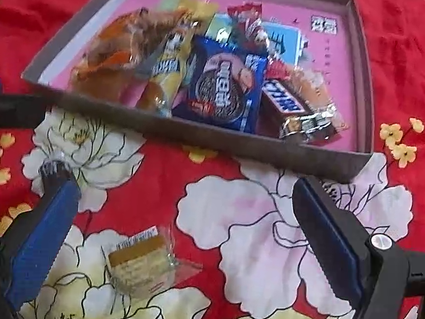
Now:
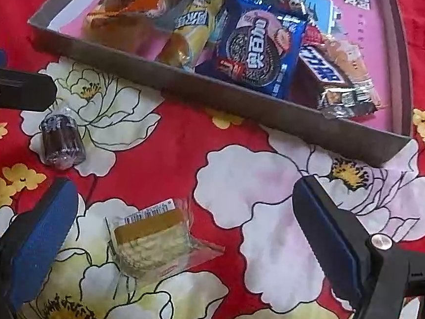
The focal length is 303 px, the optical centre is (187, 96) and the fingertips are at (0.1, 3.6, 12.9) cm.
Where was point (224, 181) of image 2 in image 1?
[202, 208]
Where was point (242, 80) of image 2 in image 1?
[212, 118]
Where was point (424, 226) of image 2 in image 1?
[394, 232]
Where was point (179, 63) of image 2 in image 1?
[156, 108]
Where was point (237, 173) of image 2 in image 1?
[213, 200]
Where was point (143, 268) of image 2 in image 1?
[134, 286]
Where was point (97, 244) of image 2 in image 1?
[95, 269]
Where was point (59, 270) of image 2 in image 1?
[63, 292]
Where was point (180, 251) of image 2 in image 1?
[164, 268]
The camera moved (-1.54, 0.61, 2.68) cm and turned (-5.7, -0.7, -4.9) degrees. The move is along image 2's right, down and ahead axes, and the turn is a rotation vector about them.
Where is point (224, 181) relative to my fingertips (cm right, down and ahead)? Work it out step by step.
Match in image 1: (202, 208)
Lens distortion: small
Without the rotation = (202, 208) rotated by (5.7, 0.7, 4.9) degrees = (197, 176)
Disparity in x = 197 - 224 = -27 px
Pixels from centre = 197 - 187 = 10 px
Depth = (focal length · move right - pixels from centre · move ahead) / disparity = (303 · (-1.54) - 10 · 2.68) / (-27) = (-466.62 - 26.8) / (-27) = -493.42 / (-27) = 18.3 cm
Right of the camera ≈ 2.3 cm
Down from the camera ≈ 5.3 cm
From the fingertips = (right, down, depth) - fingertips = (2.3, 5.3, 18.3) - (0.1, 3.6, 12.9) = (2.2, 1.7, 5.4) cm
If I closed now, would that point be between the fingertips? no
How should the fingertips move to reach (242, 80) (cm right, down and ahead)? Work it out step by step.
Match in image 1: (212, 118)
Lens distortion: small
Without the rotation = (212, 118) rotated by (5.7, 0.7, 4.9) degrees = (215, 90)
Disparity in x = 215 - 242 = -27 px
Pixels from centre = 215 - 187 = 28 px
Depth = (focal length · move right - pixels from centre · move ahead) / disparity = (303 · (-1.54) - 28 · 2.68) / (-27) = (-466.62 - 75.04) / (-27) = -541.66 / (-27) = 20.1 cm
Right of the camera = (x - centre x) · depth / focal length = (242 - 187) · 20.1 / 303 = 3.6 cm
Down from the camera = (y - centre y) · depth / focal length = (80 - 96) · 20.1 / 303 = -1.1 cm
From the fingertips = (right, down, depth) - fingertips = (3.6, -1.1, 20.1) - (0.1, 3.6, 12.9) = (3.5, -4.7, 7.2) cm
If I closed now, would that point be between the fingertips? no
